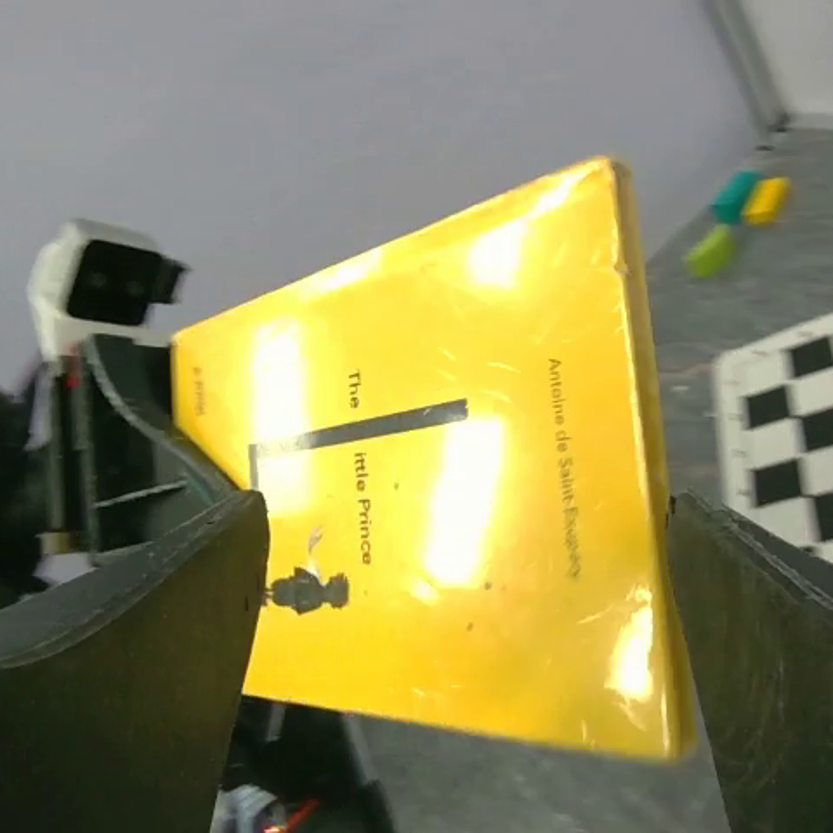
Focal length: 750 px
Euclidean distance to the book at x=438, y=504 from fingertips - 2.6 in
